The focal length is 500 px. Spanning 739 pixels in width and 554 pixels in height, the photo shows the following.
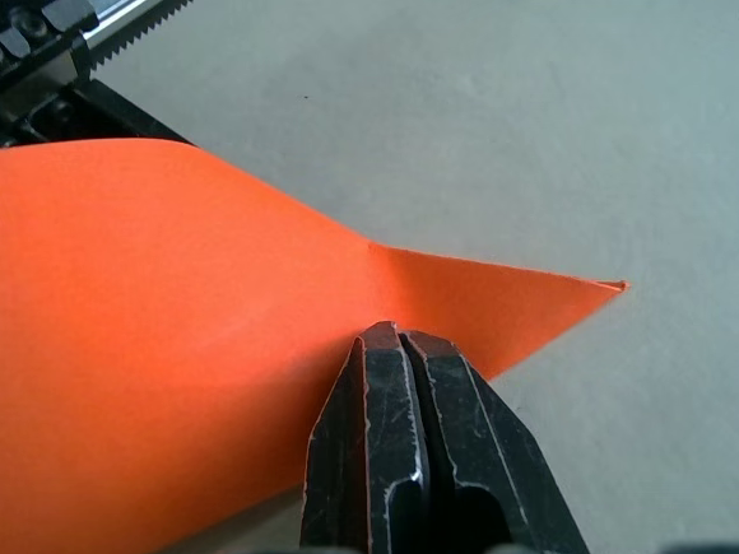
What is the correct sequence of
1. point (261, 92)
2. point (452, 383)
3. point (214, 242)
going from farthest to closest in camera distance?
point (261, 92) → point (214, 242) → point (452, 383)

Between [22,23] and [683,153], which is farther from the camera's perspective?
[683,153]

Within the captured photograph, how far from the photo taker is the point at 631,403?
0.319 feet

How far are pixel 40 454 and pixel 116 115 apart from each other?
75mm

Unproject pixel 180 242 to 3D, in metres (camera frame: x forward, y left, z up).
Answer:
(0.094, 0.036, 0.006)

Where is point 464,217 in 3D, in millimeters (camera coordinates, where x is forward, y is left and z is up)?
(126, -24, 15)

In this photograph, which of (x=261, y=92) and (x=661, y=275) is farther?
(x=261, y=92)

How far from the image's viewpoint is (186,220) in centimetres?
9.6

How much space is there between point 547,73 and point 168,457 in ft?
0.46

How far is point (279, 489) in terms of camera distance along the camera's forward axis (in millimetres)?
92

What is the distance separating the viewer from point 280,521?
0.09 meters

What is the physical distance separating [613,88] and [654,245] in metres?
0.05

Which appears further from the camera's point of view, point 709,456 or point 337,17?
point 337,17

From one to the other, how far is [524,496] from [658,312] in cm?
6.6

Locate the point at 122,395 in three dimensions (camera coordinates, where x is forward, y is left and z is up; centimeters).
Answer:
(8.2, 4.1, -2.0)

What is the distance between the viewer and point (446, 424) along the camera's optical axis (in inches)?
2.54

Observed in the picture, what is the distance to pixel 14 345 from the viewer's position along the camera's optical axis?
0.08 meters

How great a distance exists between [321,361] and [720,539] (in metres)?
0.08

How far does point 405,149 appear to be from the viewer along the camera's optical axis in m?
0.14

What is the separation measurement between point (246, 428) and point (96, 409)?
0.081ft

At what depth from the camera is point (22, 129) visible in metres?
0.11

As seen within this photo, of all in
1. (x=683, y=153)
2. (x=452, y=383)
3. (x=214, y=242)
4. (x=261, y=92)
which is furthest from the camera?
(x=261, y=92)

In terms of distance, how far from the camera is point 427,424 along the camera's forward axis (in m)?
0.07
